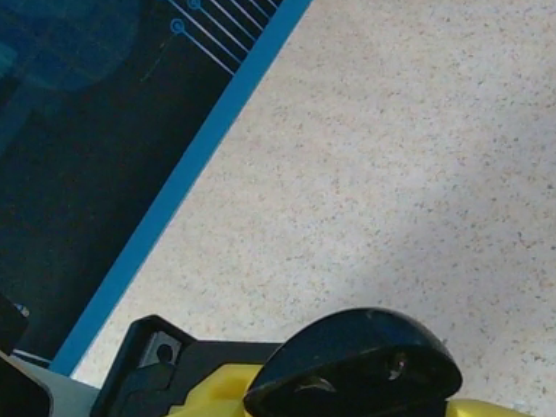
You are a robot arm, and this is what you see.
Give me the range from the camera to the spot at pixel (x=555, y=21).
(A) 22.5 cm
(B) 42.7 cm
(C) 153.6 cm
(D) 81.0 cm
B
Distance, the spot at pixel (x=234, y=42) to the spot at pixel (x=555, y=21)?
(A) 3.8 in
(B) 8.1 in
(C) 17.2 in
C
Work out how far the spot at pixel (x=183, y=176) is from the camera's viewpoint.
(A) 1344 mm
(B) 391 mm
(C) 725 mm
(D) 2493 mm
C
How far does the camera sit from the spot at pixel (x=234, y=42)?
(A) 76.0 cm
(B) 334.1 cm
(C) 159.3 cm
A
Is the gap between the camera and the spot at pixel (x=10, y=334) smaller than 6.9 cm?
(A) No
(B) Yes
A
